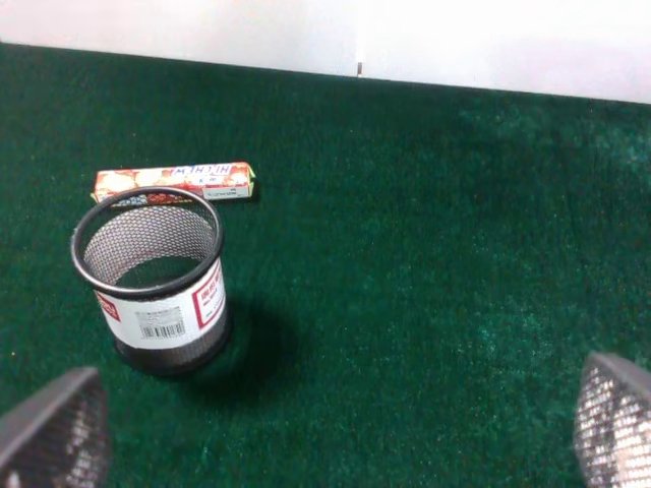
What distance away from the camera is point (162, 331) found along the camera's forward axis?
383 millimetres

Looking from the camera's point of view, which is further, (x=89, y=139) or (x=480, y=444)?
(x=89, y=139)

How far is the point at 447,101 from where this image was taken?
0.642 metres

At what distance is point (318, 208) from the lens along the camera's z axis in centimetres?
53.2

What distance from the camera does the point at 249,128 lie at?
0.602 m

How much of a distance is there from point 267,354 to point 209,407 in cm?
5.3

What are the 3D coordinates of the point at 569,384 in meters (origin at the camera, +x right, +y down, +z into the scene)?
(0.164, 0.095, 0.426)

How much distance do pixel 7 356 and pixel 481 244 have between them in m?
0.363

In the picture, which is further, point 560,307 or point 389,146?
point 389,146

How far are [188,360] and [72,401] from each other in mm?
307

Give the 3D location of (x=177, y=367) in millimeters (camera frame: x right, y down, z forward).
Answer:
(-99, 81, 411)

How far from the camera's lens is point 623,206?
0.545 m

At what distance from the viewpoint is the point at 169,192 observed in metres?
0.405

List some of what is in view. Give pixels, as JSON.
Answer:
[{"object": "black mesh cup", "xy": [153, 279]}]

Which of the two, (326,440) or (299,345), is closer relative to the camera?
(326,440)

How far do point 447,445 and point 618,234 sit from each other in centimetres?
25.2

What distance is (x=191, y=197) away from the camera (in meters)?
0.400

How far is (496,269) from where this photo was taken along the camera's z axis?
19.39 inches
